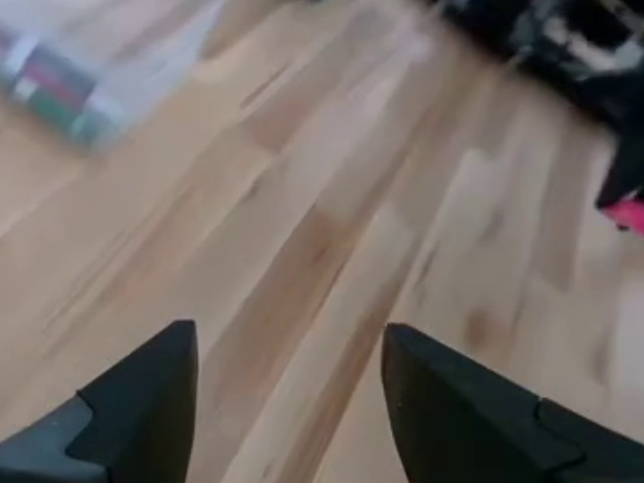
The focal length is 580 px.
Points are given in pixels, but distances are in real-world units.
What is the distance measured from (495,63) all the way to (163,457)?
69.9cm

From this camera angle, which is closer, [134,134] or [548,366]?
[134,134]

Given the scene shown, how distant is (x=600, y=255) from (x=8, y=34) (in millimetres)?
535

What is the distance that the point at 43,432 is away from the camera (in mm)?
60

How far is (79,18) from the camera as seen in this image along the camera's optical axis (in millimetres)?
431

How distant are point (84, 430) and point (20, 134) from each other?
34.7 cm

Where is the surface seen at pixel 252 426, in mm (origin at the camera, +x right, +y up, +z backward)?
(-40, -105, -322)

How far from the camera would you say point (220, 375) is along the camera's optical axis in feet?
1.080

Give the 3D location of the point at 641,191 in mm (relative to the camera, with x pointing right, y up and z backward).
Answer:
(151, 24, -297)

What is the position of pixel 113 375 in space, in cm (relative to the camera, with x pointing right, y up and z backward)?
(-2.9, -1.9, -7.7)

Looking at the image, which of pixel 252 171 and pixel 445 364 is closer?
pixel 445 364

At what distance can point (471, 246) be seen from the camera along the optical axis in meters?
0.496

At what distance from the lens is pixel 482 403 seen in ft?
0.253

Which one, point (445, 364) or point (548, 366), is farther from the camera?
point (548, 366)

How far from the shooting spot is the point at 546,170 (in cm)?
61.6

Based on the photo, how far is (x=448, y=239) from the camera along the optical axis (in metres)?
0.487

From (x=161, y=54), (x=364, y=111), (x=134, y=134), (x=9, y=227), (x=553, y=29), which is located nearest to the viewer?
(x=9, y=227)

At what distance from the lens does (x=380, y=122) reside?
1.750 ft

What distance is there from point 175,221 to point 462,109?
35.4cm

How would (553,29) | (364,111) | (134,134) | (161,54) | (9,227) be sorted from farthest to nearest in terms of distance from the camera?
1. (553,29)
2. (364,111)
3. (161,54)
4. (134,134)
5. (9,227)

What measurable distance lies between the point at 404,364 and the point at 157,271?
27.5cm

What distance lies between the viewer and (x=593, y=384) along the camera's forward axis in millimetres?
472

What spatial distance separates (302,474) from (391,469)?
0.060m
